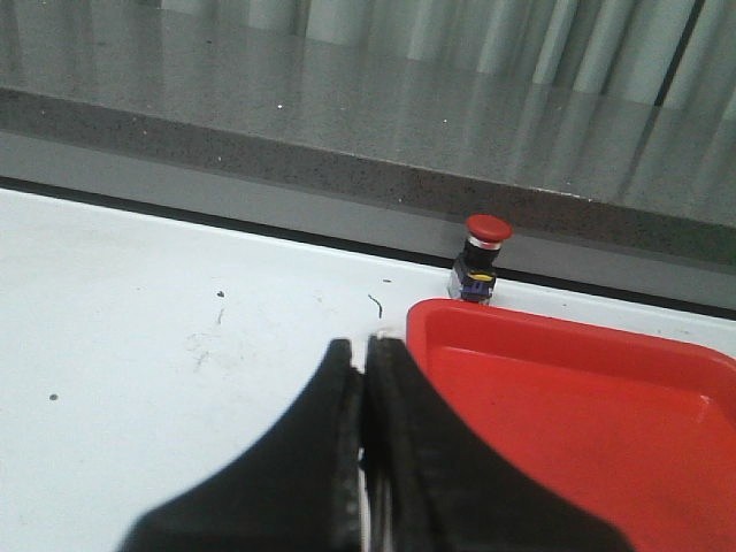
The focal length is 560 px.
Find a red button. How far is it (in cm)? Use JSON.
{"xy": [489, 229], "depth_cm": 46.2}
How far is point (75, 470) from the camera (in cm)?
28.6
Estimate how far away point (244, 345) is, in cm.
39.5
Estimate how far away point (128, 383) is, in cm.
34.4
